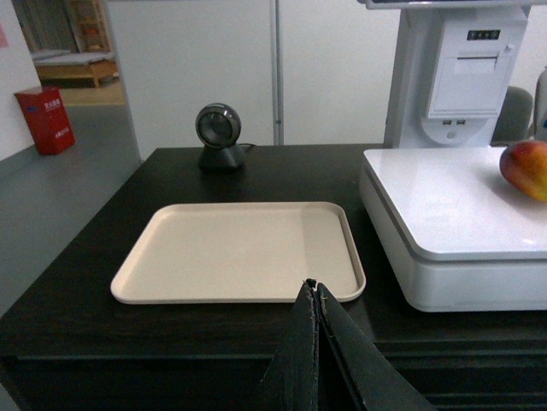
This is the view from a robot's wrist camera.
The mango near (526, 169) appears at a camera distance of 39.3 centimeters.
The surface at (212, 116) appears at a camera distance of 68.9 centimeters.
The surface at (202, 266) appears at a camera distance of 45.7 centimeters.
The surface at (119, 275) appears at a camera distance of 42.9 centimeters.
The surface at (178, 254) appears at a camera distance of 47.9 centimeters.
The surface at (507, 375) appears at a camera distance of 35.0 centimeters.
